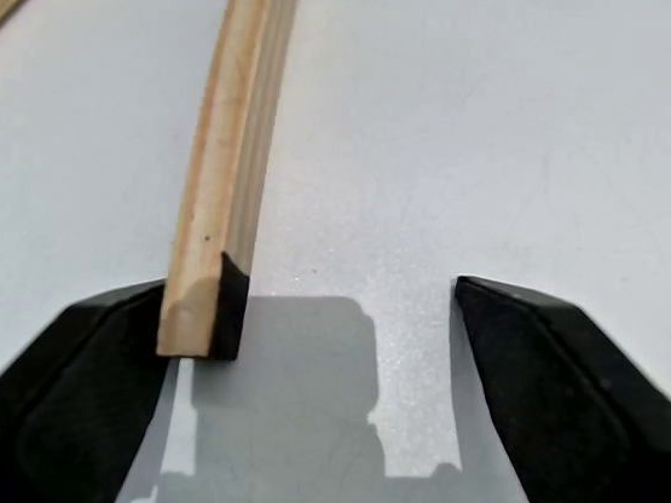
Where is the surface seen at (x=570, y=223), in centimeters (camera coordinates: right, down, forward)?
(6.4, -0.8, 10.4)

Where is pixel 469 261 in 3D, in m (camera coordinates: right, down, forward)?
(0.036, 0.003, 0.100)

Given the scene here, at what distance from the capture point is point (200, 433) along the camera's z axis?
8.3cm

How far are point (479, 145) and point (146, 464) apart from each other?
0.395 ft

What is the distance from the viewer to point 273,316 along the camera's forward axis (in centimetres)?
9.3

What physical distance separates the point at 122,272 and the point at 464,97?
11.2 cm

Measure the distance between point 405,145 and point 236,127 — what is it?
5.0 cm

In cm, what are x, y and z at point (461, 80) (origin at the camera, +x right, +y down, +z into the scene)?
(3.9, -5.3, 11.8)

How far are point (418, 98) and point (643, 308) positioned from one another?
8.4cm

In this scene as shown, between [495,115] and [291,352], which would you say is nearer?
[291,352]

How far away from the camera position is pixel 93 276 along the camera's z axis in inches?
3.78

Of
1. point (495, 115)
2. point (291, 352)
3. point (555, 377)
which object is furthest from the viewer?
point (495, 115)

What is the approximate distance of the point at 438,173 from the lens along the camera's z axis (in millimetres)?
108

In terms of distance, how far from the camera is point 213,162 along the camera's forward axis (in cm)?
8.2

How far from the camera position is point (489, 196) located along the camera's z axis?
0.106 meters

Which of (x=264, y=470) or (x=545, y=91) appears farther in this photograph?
(x=545, y=91)

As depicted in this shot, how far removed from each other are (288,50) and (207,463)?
0.390 ft

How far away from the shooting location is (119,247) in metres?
0.099

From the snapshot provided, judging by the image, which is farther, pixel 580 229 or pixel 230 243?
pixel 580 229

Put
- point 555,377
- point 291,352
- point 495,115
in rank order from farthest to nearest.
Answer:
1. point 495,115
2. point 291,352
3. point 555,377

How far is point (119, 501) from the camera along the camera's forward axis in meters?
0.078

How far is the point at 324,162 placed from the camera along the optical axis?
0.107 metres
